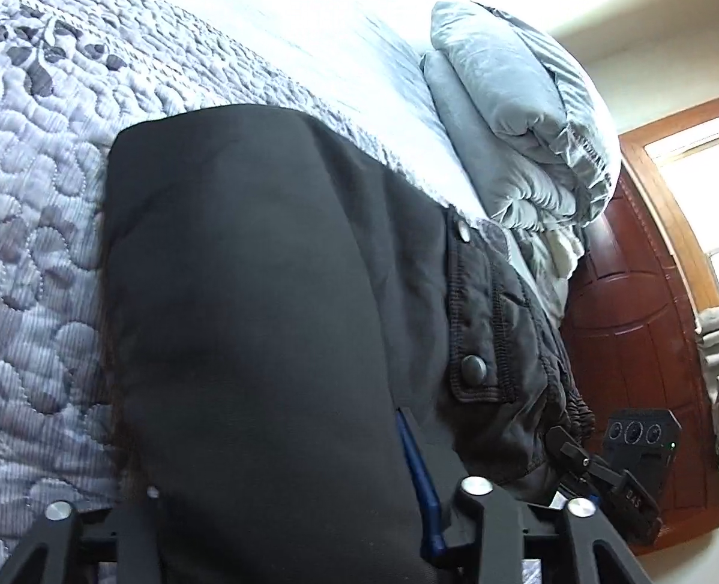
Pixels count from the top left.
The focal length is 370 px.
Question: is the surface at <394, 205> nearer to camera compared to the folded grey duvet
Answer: yes

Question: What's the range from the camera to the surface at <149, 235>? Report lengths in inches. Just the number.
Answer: 4.8

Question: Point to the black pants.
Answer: <260, 346>

